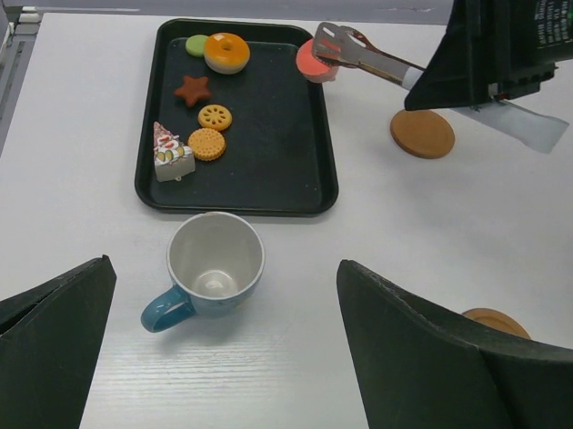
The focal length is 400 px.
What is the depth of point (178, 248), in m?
0.352
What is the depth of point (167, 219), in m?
0.461
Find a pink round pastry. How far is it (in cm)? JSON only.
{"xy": [310, 64], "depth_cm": 48.8}
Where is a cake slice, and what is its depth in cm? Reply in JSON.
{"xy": [170, 154], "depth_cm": 45.8}
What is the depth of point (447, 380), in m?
0.072
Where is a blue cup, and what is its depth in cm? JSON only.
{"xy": [216, 265], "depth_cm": 41.1}
